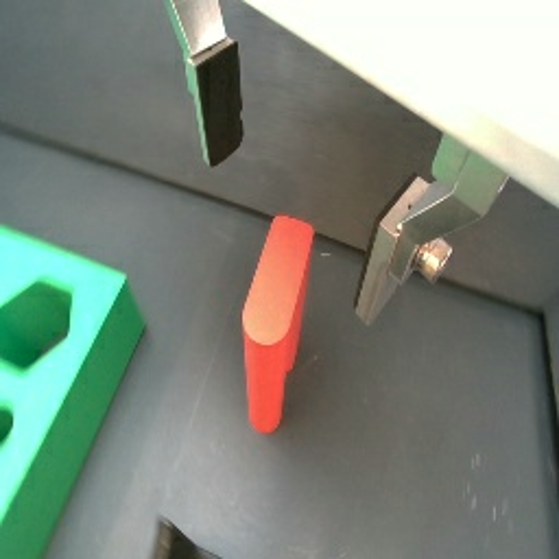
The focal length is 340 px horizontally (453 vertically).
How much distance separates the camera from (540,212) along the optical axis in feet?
0.885

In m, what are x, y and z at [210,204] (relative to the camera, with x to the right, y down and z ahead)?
(-0.062, -0.056, 0.340)

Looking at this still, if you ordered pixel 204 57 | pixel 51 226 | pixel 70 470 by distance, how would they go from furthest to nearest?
pixel 51 226, pixel 70 470, pixel 204 57

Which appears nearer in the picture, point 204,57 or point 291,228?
point 204,57

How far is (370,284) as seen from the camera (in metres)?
0.123

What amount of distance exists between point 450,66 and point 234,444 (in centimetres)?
21.8

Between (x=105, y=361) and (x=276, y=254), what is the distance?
5.37 inches

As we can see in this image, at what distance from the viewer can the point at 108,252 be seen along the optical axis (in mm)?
311

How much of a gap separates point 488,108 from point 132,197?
0.336 metres

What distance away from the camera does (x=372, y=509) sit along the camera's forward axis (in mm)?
221

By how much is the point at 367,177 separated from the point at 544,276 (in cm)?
15.5

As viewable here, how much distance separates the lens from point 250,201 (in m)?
0.325

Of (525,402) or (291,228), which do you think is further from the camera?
(525,402)

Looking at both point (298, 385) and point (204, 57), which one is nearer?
point (204, 57)

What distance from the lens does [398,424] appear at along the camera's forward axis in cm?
24.6

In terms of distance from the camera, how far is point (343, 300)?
29.3 cm

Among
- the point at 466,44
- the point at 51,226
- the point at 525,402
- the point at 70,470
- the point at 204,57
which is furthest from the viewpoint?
the point at 51,226

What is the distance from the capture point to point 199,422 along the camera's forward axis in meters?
0.244

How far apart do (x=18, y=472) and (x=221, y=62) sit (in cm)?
18.8

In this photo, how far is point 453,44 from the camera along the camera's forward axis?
0.205 feet

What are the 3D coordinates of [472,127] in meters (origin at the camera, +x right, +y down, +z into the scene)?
(0.038, -0.022, 0.065)

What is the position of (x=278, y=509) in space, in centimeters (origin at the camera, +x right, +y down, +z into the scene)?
(0.4, 11.2, 21.9)

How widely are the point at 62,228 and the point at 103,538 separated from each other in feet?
0.706
